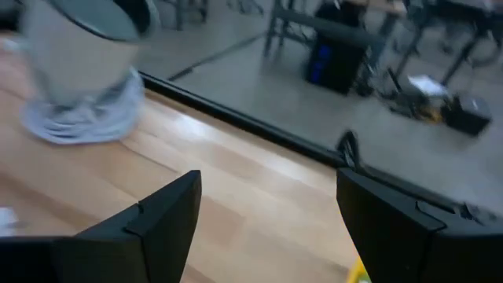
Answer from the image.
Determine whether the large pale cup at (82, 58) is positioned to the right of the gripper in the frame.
No.
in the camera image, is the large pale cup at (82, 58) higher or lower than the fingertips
The large pale cup at (82, 58) is higher in the camera image.
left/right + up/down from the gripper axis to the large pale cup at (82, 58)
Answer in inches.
To center the large pale cup at (82, 58) on the tool axis, the gripper moves 7.0 in to the left and 1.7 in up.
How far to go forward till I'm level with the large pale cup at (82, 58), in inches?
To be level with the large pale cup at (82, 58), the gripper must still advance 6.7 in.
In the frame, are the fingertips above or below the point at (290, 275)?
The fingertips appear above the point at (290, 275) in the frame.
